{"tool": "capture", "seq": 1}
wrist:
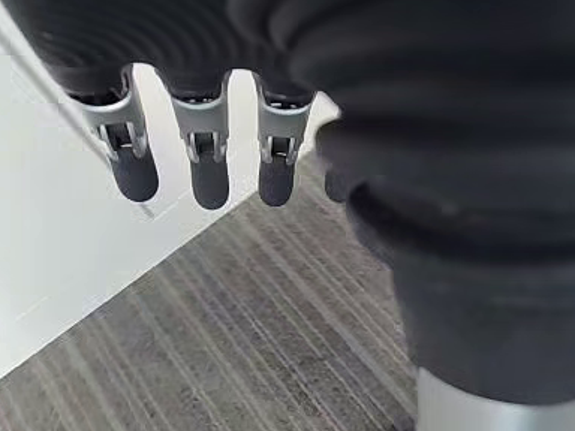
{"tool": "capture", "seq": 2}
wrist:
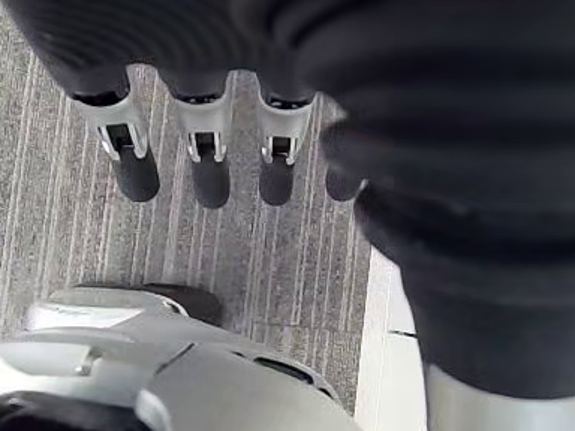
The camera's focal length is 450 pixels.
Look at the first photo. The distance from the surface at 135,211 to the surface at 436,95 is 636 mm.
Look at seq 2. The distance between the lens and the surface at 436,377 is 72 mm.
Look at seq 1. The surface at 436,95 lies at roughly 53 mm from the camera.
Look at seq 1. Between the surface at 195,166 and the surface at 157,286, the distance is 478 mm.
